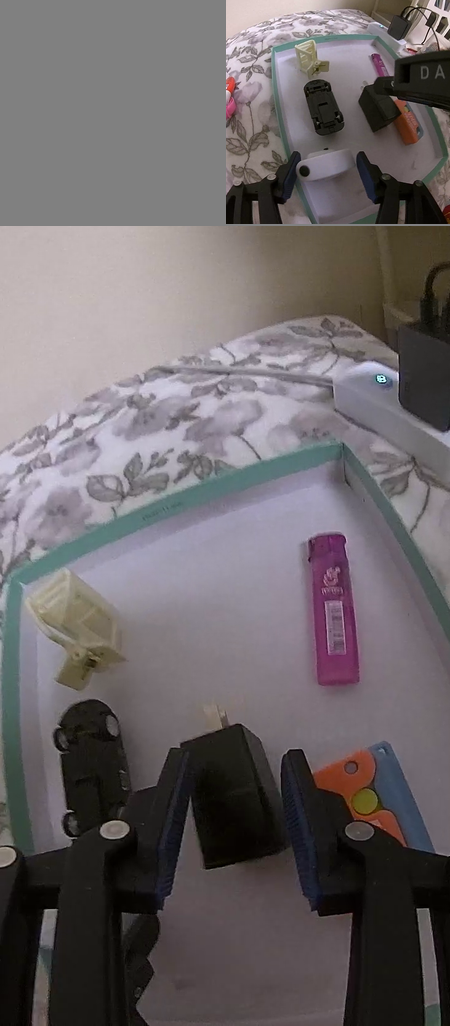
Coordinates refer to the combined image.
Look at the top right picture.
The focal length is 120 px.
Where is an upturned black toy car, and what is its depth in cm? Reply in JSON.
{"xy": [323, 110], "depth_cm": 13.4}
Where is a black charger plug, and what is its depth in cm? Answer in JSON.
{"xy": [379, 108], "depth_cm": 12.4}
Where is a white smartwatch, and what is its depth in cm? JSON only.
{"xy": [326, 168], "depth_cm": 9.5}
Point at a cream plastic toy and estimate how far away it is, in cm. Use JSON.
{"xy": [309, 55], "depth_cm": 13.8}
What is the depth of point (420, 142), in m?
0.155
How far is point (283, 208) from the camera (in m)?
0.118
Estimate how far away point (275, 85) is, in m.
0.146
